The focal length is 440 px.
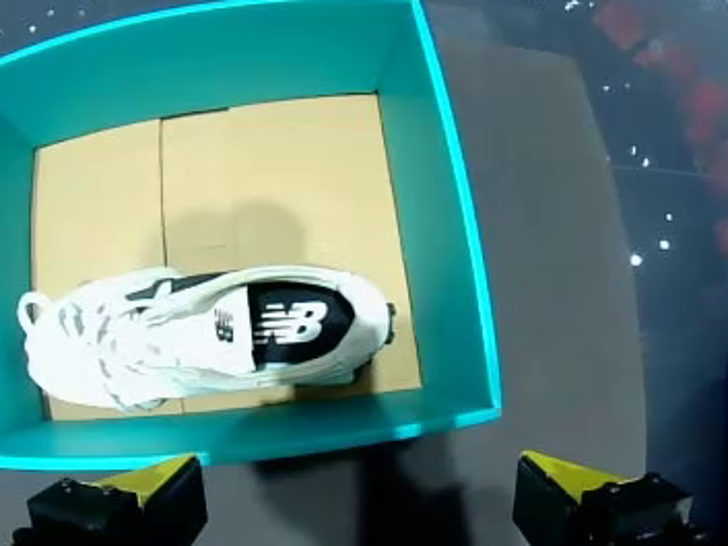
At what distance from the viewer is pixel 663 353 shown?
1.455 feet

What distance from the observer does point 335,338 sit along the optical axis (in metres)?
0.315

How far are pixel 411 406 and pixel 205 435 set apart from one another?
0.139 m

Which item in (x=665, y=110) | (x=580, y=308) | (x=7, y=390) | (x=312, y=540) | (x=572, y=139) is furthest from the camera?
(x=665, y=110)

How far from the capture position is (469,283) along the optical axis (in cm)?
26.2

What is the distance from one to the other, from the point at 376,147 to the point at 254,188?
11.9 cm

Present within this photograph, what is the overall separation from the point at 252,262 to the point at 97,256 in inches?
5.76

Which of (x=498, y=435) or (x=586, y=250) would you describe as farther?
(x=586, y=250)

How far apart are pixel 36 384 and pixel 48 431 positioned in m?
0.073

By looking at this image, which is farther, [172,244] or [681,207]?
[681,207]

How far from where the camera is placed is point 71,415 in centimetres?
31.6

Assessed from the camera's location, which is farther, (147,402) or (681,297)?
(681,297)

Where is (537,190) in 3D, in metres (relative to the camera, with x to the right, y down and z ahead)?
(0.185, -0.091, 0.439)

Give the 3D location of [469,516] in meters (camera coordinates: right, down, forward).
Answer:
(0.103, 0.234, 0.368)

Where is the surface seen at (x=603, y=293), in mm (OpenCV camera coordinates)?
(265, 19, 435)

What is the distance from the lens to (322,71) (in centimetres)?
35.7

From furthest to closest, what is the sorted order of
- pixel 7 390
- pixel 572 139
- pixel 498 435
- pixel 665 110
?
1. pixel 665 110
2. pixel 572 139
3. pixel 498 435
4. pixel 7 390

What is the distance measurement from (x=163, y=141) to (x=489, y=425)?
16.09 inches

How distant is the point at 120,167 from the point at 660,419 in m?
0.662

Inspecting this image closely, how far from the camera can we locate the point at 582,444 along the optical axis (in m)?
0.401

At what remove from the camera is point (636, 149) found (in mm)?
484

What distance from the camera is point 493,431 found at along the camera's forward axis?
0.386 m

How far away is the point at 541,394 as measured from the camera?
400 mm
